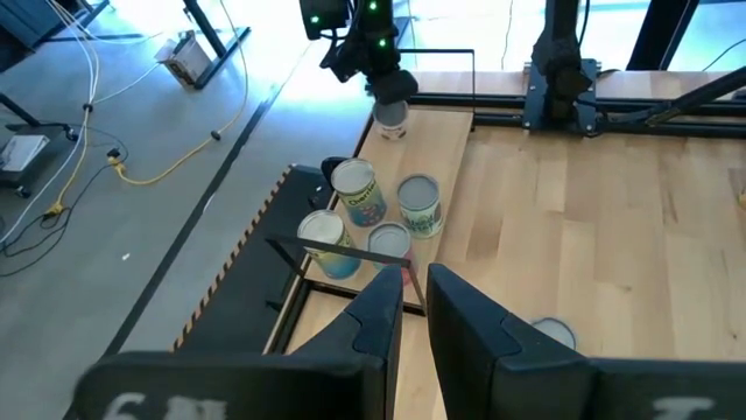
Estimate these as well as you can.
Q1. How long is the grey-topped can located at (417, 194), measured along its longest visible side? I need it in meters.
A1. 0.10 meters

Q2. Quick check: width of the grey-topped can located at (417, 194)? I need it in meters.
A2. 0.06 meters

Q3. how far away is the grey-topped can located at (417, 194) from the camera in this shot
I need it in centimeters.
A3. 56 centimeters

